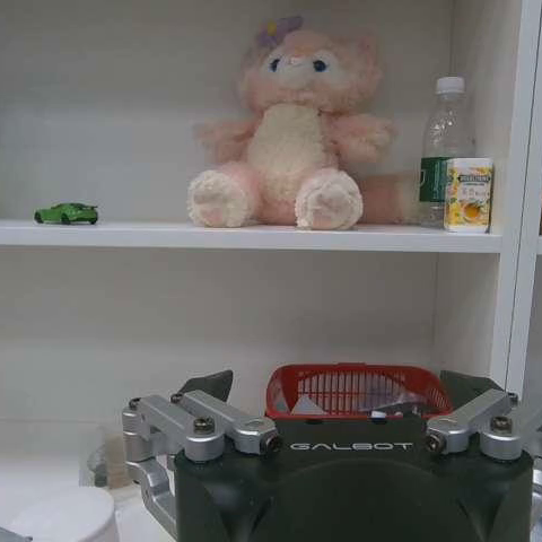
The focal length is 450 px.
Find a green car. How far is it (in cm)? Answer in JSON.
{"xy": [67, 213], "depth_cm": 50.6}
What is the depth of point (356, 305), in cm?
71.9
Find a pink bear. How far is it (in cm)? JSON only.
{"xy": [286, 124], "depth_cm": 55.1}
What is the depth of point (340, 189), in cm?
46.2
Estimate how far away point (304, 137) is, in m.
0.548
